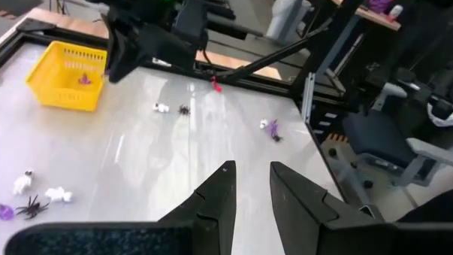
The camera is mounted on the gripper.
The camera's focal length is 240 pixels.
[request] fingertips to the small purple trinket @ <5, 213>, forward component along the approach axis only?
[reply] 0.159 metres
[request] Give the distance from the end effector fingertips to the small white skeleton @ <22, 183>.
[reply] 0.384 metres
[request] Distance and direction, both horizontal and vertical, from the gripper's aim to the small purple trinket @ <5, 213>?
[reply] Left: 0.304 metres, down: 0.153 metres
